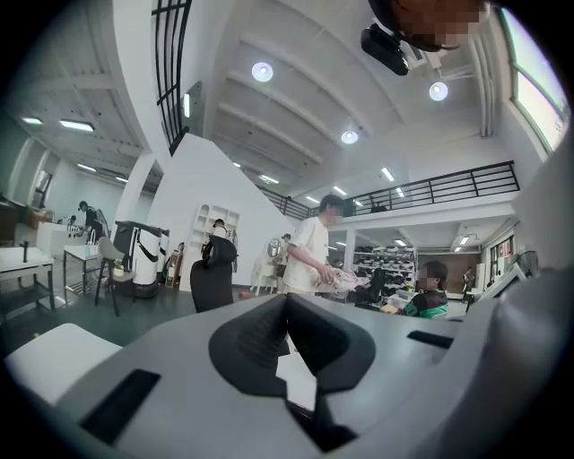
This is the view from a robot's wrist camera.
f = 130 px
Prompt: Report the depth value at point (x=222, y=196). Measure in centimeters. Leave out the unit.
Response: 325.0

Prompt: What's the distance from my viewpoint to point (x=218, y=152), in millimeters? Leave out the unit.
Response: 3288

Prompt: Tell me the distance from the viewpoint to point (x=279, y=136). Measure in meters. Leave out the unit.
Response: 5.342

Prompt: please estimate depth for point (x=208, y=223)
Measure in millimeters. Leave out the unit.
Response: 2906

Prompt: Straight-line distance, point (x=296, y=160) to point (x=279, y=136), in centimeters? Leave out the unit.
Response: 168.9

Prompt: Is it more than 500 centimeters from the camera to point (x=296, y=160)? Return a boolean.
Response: True

